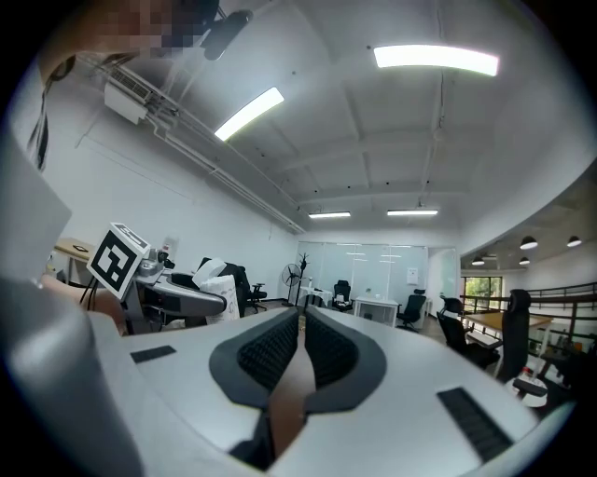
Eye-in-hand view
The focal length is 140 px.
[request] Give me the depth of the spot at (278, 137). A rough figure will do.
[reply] about 262 cm
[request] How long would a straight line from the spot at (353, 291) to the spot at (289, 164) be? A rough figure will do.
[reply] about 393 cm
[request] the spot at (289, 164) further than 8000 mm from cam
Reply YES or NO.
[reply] NO
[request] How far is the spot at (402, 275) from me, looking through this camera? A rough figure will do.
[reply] about 341 cm
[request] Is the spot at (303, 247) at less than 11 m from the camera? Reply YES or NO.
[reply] YES
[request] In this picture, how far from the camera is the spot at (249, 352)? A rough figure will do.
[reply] about 6 cm
